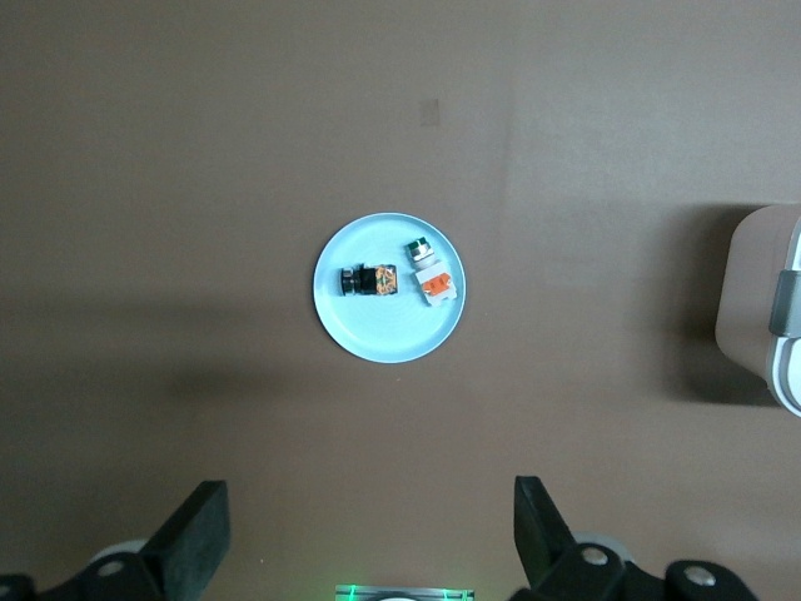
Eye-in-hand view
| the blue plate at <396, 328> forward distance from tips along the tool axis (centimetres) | 44.7 |
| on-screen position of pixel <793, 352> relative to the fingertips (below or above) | above |
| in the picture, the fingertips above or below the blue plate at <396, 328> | below |
